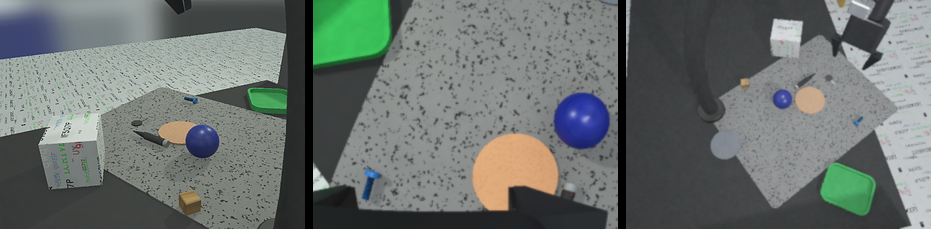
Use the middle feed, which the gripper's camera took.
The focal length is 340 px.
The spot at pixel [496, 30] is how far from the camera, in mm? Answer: 436 millimeters
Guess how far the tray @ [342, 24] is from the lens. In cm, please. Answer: 44.3 centimeters
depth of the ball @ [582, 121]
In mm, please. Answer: 346 millimeters
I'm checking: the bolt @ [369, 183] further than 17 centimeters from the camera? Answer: Yep
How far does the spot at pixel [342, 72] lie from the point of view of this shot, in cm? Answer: 43.5 centimeters
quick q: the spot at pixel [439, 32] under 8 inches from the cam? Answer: Nope
